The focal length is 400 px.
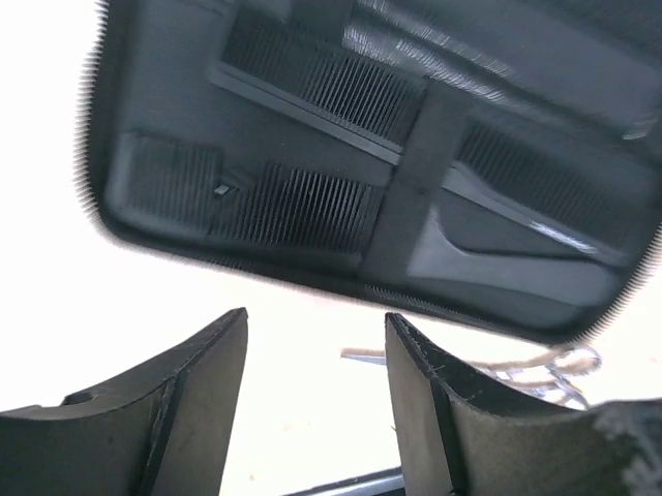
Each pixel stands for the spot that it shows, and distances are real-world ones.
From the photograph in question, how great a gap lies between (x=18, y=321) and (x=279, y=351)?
0.404 ft

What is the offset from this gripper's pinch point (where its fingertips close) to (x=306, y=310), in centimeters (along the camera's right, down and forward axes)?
(-0.7, 0.4, 4.8)

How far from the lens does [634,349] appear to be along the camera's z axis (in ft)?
0.754

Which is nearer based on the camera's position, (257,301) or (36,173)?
(36,173)

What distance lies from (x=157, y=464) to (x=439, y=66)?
0.135 meters

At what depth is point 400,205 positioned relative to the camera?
15.1 centimetres

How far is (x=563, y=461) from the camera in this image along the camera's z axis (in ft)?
0.133

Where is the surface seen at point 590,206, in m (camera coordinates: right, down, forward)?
(0.101, -0.018, 0.161)

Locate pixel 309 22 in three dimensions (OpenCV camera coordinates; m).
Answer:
(-0.009, -0.071, 0.123)

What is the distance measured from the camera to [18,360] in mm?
199

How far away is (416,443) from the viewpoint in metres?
0.093

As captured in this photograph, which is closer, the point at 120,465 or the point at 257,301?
the point at 120,465

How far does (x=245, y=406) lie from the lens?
0.756 feet

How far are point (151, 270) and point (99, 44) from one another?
0.089 m

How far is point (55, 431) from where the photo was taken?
4.6 centimetres

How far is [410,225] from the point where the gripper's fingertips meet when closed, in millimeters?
50

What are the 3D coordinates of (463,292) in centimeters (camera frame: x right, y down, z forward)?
(5.3, 1.7, 16.8)

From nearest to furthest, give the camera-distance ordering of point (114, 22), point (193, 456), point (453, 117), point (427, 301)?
point (193, 456) < point (114, 22) < point (453, 117) < point (427, 301)

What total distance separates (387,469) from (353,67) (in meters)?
0.259

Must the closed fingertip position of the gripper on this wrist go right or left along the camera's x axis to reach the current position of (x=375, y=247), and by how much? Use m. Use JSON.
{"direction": "right", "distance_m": 0.023}

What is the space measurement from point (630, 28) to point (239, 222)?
148mm

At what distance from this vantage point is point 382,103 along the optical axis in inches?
5.33

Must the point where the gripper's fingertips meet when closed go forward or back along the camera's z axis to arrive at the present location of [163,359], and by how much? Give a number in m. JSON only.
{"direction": "back", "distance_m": 0.054}

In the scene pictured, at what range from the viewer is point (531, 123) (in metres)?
0.146

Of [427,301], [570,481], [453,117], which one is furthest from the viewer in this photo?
[427,301]

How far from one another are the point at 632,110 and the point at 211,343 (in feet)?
0.544

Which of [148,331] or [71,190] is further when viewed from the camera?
[148,331]
